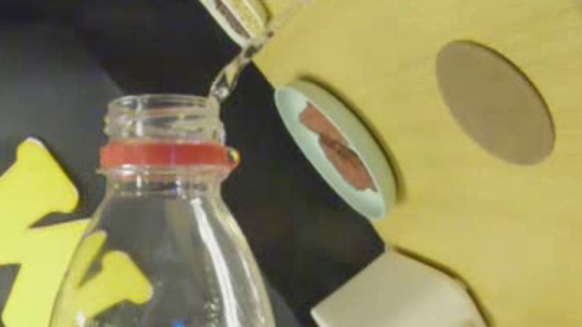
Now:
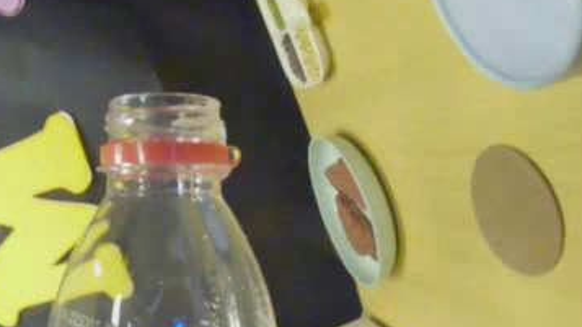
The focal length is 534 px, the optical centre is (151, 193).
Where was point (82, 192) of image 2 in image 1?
[73, 210]
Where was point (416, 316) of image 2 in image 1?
[437, 236]
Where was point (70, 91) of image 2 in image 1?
[31, 116]
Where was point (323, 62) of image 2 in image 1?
[259, 14]
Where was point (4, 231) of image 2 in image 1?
[12, 269]
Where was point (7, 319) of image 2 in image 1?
out of view
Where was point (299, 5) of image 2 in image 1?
out of view
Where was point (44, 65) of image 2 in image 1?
out of view
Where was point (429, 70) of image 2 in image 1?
out of view
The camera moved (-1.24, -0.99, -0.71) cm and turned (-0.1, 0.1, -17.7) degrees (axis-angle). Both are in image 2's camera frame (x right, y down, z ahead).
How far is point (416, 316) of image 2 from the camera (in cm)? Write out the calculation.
Same point in image 1: (437, 236)
Lens distortion: too large to triangulate
Depth by eye ≈ 59.0 cm
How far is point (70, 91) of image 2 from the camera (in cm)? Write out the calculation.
Same point in image 1: (31, 116)
Lens distortion: too large to triangulate
Depth by eye ≈ 87.0 cm
